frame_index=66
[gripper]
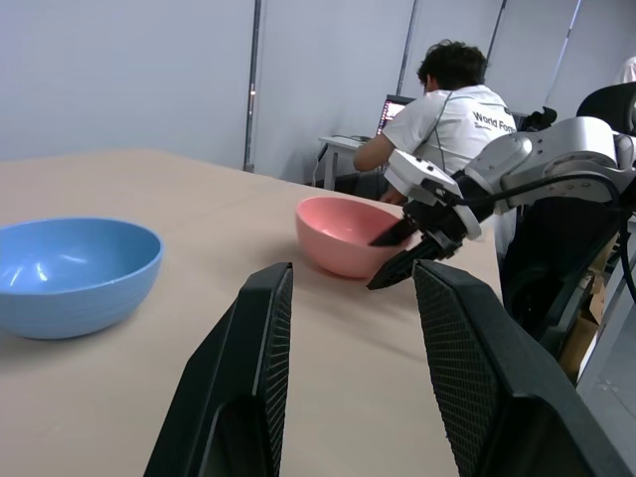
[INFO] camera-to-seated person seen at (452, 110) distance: 41.5 in
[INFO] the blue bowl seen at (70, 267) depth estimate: 12.9 in
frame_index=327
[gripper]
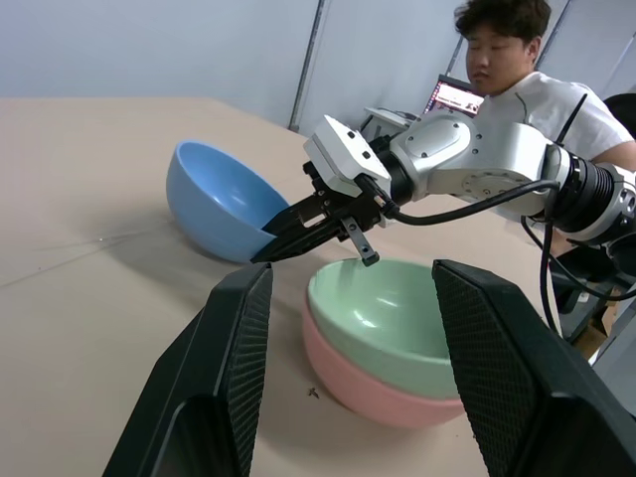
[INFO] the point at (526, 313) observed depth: 2.7 in
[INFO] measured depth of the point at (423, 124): 12.1 in
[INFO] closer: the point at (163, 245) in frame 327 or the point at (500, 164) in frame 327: The point at (500, 164) in frame 327
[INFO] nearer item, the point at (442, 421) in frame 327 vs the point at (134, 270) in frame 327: The point at (442, 421) in frame 327
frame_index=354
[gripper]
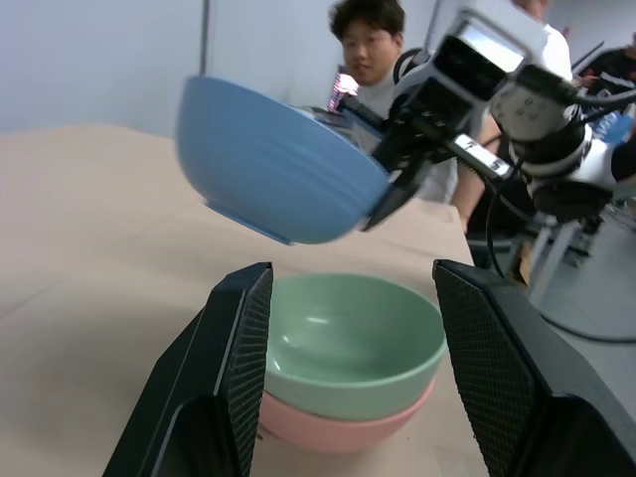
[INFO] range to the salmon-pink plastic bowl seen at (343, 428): 7.7 in
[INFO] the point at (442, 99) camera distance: 9.5 in
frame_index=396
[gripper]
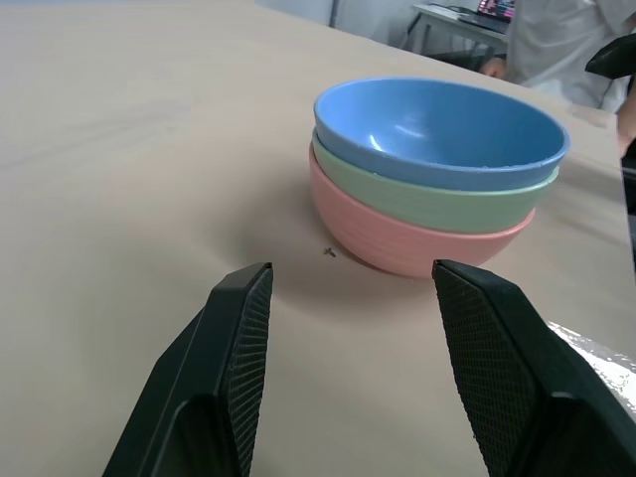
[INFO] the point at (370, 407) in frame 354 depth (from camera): 7.6 in
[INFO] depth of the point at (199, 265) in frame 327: 12.7 in
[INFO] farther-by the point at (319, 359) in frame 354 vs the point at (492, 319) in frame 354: 8.6 in
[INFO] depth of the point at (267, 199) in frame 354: 7.7 in
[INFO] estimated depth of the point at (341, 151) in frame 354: 7.5 in
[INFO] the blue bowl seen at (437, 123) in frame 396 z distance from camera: 10.7 in
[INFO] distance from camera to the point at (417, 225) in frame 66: 14.3 in
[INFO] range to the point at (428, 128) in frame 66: 42.3 in
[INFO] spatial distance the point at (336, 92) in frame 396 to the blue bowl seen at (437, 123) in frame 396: 3.2 in
